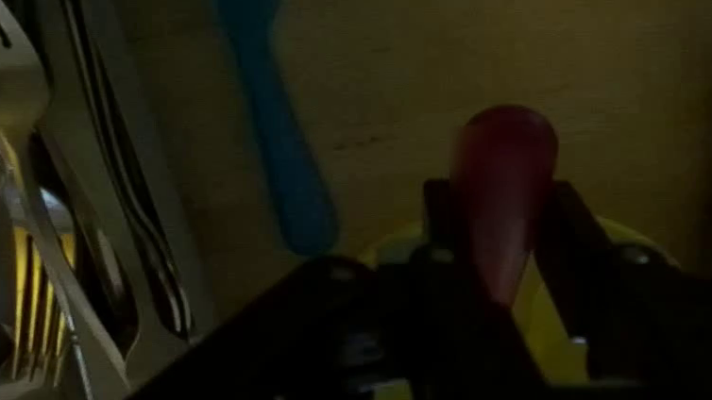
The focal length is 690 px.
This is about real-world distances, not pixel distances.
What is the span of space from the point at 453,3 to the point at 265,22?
0.065m

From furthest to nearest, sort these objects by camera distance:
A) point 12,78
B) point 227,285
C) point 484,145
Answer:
point 227,285, point 12,78, point 484,145

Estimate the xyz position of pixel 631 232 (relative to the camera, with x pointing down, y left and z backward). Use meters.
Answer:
(0.013, -0.113, -0.285)

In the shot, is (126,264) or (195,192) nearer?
(126,264)

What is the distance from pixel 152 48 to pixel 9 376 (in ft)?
0.503

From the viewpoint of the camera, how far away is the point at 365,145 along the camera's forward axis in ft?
0.859

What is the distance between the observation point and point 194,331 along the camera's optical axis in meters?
0.250

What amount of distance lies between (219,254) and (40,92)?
99 mm

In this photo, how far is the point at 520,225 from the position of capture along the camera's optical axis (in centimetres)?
15.5

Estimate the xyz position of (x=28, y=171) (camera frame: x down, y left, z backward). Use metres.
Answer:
(-0.009, 0.103, -0.219)

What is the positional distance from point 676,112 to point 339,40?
13.2 cm

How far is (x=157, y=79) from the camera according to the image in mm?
243

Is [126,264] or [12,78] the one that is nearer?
[12,78]

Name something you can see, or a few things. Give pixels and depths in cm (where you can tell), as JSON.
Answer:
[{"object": "cutlery tray", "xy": [127, 86], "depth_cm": 20.1}, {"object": "counter", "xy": [421, 1], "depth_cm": 23.4}, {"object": "yellow plate", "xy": [550, 328]}, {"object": "red utensil", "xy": [508, 137], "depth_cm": 15.3}]

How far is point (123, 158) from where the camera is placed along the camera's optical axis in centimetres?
22.4

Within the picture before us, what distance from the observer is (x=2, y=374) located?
294mm

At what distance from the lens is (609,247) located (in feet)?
0.431

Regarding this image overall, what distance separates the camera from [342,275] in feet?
0.390
